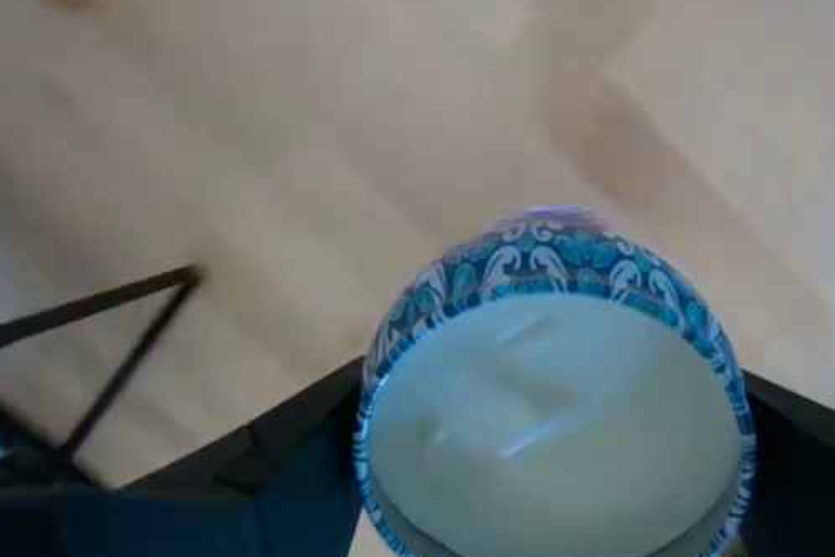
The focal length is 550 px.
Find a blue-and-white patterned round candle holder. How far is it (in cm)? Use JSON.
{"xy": [554, 435], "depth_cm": 8.6}
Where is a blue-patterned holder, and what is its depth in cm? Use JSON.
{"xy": [550, 252], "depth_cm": 7.4}
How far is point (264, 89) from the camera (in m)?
0.329
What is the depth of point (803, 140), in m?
0.303
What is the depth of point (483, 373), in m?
0.081
